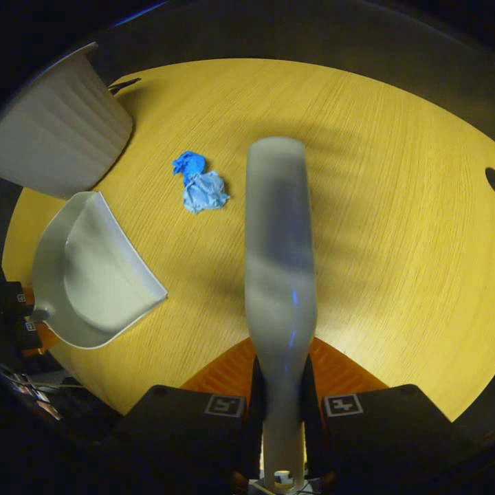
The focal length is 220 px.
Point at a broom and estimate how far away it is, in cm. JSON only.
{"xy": [278, 255], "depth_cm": 10.8}
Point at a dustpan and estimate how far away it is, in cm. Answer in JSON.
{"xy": [88, 278], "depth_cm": 20.7}
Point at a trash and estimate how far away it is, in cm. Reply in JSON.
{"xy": [200, 185], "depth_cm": 18.7}
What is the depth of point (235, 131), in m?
0.217
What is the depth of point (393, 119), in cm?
20.6
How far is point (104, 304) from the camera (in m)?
0.203
